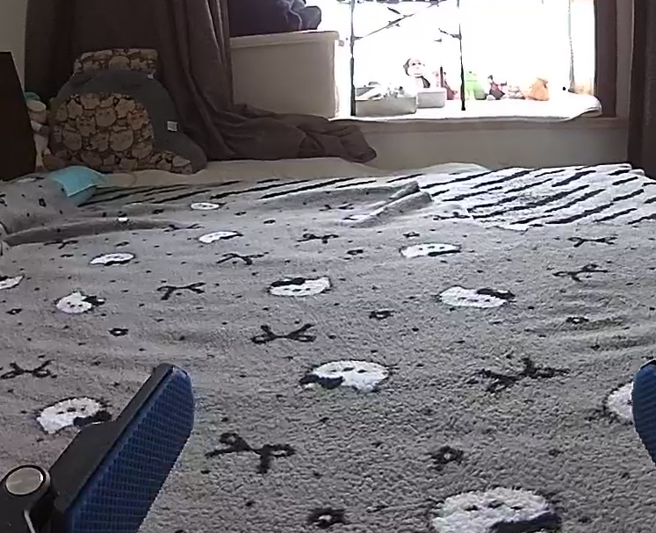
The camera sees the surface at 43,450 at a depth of 19 inches.
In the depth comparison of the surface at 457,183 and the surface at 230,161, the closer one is the surface at 457,183.
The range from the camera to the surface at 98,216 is 49 inches.
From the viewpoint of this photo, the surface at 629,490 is 14 inches away.
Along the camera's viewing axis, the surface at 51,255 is 40 inches out.
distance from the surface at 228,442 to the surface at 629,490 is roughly 14 inches
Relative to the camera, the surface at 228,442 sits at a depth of 20 inches.
